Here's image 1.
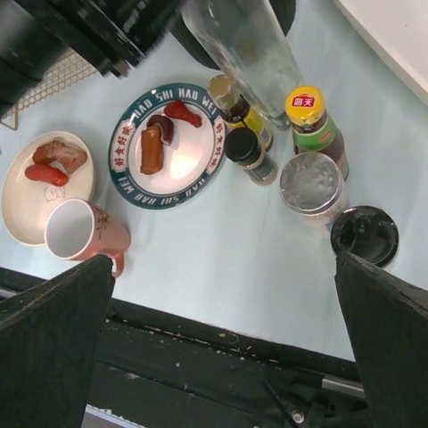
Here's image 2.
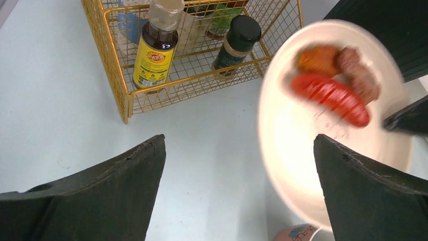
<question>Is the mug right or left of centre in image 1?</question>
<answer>Left</answer>
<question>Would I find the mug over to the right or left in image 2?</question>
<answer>Right</answer>
